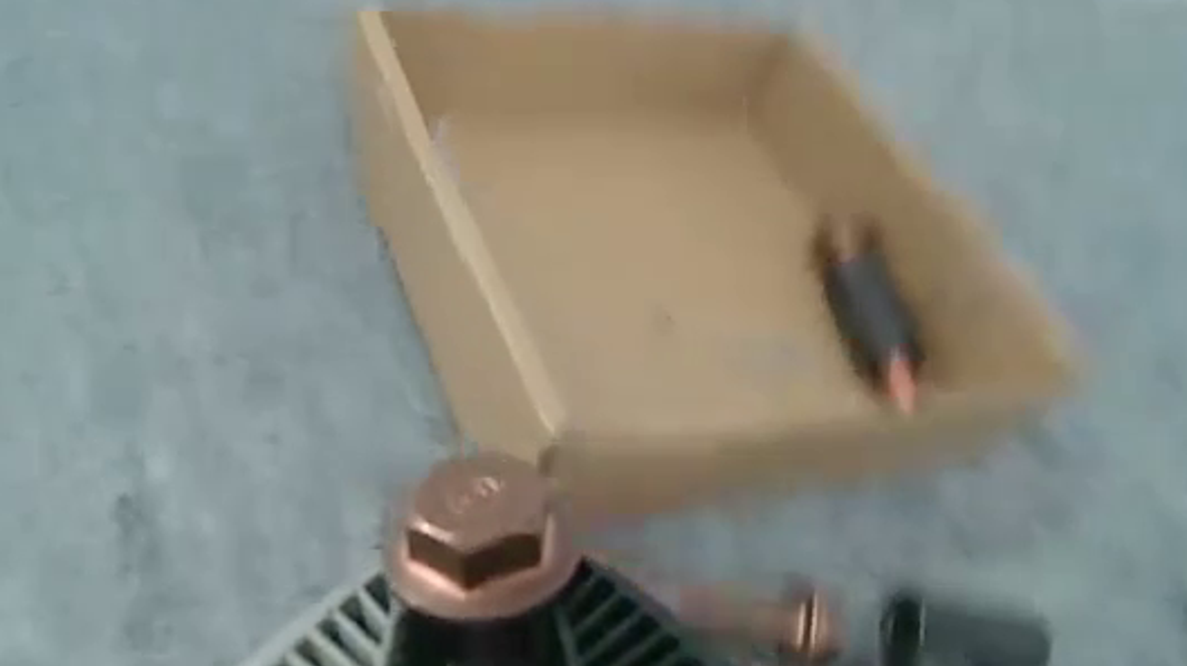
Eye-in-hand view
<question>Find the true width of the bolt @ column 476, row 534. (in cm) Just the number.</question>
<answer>2.1</answer>
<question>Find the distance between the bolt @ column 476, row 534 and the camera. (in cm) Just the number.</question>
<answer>11.0</answer>
